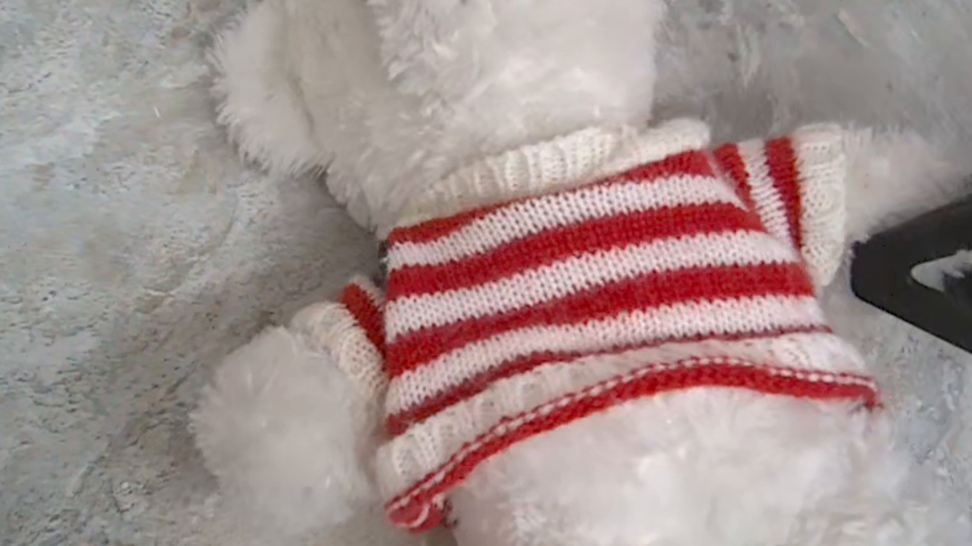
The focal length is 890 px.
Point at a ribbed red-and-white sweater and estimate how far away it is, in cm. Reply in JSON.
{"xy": [607, 272], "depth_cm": 22.4}
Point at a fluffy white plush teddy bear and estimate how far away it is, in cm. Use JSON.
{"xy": [590, 382], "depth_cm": 21.2}
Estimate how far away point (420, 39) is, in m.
0.248
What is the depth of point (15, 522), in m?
0.234
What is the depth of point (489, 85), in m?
0.246
